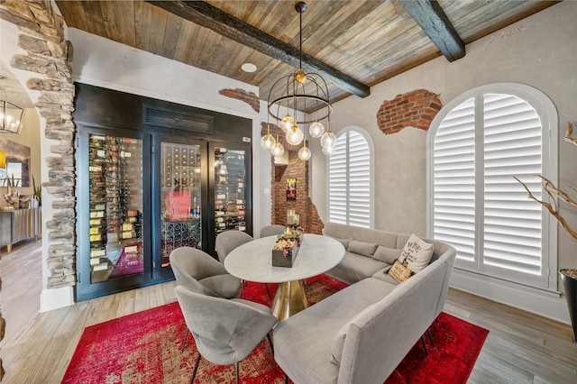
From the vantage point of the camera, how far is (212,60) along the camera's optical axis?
119 inches

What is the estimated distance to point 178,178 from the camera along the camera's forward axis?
10.4 feet

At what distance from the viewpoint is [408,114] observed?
3193 millimetres

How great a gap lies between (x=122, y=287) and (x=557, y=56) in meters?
5.47

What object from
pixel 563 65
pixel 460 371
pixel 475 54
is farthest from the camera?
pixel 475 54

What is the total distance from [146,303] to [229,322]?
198cm

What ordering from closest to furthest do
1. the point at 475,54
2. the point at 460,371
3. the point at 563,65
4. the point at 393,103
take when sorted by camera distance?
the point at 460,371 → the point at 563,65 → the point at 475,54 → the point at 393,103

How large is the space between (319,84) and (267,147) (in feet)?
6.89

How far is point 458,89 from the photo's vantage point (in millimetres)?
2713

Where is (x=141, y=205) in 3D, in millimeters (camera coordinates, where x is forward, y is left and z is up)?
(2844, 1977, -176)

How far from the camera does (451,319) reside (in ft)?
6.93

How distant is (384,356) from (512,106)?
2907mm

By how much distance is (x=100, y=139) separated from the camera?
2.67 metres

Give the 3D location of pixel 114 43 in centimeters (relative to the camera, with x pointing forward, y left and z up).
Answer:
(266, 220, 187)

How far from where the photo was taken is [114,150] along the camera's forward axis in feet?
9.09

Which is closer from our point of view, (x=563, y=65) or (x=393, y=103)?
(x=563, y=65)

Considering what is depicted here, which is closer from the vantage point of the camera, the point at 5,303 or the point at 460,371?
the point at 460,371

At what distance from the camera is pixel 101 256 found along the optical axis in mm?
2670

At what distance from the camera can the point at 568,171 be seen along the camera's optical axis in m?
2.05

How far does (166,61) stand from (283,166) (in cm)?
353

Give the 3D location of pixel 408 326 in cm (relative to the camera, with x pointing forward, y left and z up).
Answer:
(127, -72, -81)

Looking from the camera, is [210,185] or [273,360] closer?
[273,360]

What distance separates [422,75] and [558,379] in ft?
11.1
